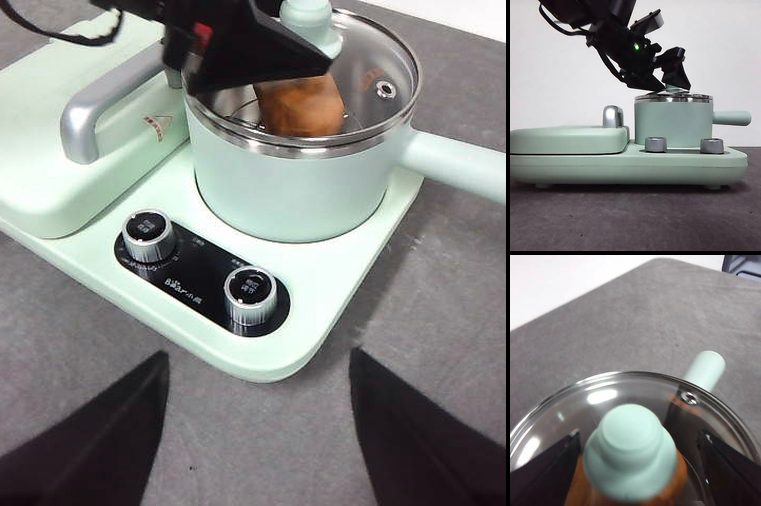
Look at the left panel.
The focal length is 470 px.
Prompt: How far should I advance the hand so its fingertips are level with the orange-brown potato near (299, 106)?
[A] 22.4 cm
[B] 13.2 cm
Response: A

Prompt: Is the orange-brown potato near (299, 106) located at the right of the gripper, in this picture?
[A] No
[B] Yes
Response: B

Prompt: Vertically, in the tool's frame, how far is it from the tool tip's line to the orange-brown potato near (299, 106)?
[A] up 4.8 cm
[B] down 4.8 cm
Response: A

